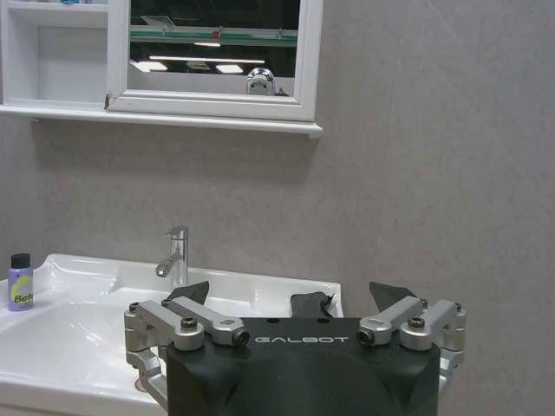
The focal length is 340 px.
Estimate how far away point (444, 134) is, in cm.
79.8
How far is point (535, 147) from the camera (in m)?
0.773
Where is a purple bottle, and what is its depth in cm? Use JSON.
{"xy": [20, 282], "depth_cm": 72.5}
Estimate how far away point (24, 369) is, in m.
0.625
